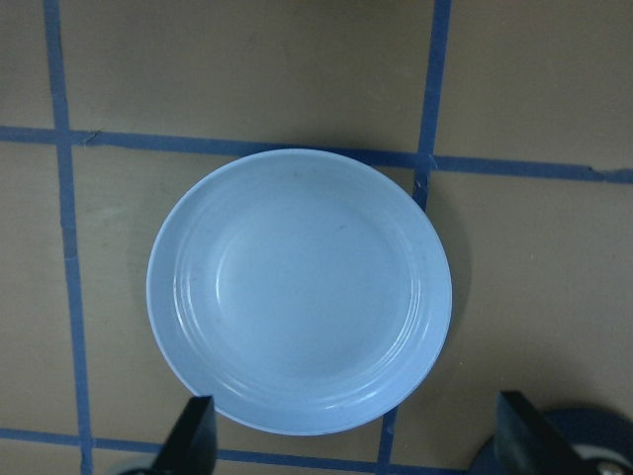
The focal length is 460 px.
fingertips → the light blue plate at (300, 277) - 16 cm
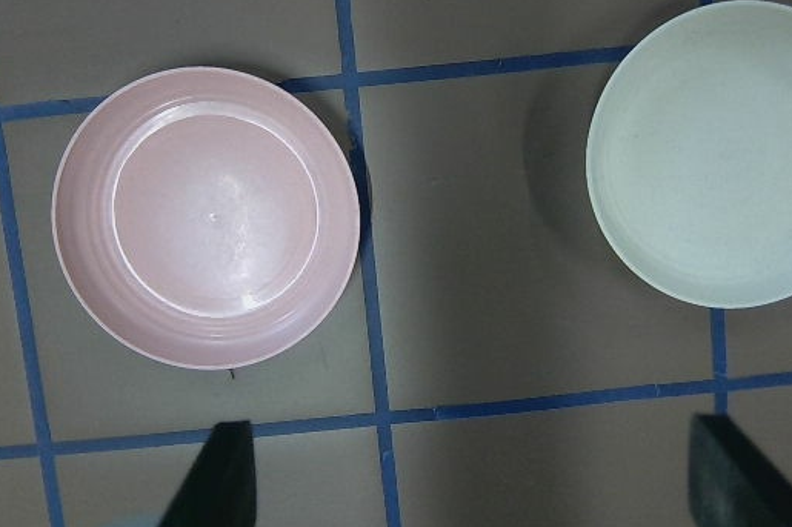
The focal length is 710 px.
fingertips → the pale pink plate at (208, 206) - 37 cm
